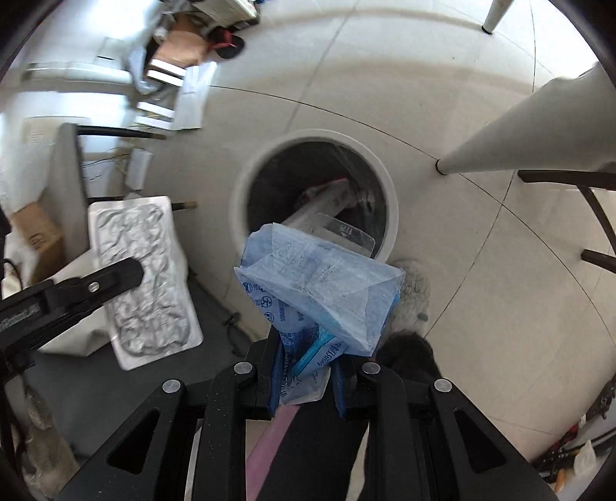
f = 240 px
The scene depth at the crumpled blue plastic wrapper at (320, 285) is 3 inches.
Out of the spot at (446, 222) and the spot at (181, 177), closest to the camera is the spot at (446, 222).
The distance separating the spot at (306, 62) and the crumpled blue plastic wrapper at (320, 285) is roughly 28 inches.
Depth-wise, the spot at (306, 62) exceeds the spot at (344, 284) by 16 inches.
Along the camera's viewing axis, the spot at (434, 181) is 19 inches out.
The scene depth at the spot at (233, 373) is 3 inches.
The camera is separated from the spot at (216, 240) by 28 inches.
